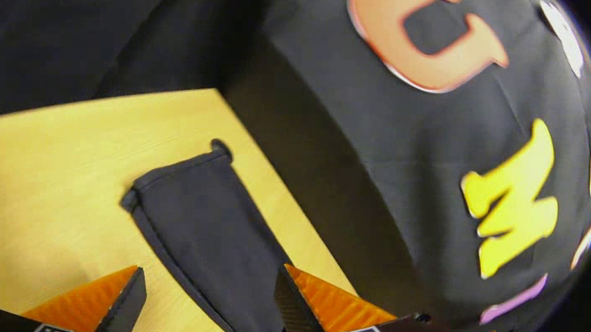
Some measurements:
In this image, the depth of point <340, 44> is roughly 438 millimeters.
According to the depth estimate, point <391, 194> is 509 millimeters from the camera.
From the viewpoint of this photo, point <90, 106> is 266 millimeters away.
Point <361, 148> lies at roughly 491 millimeters from the camera.
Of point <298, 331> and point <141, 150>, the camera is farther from point <141, 150>.
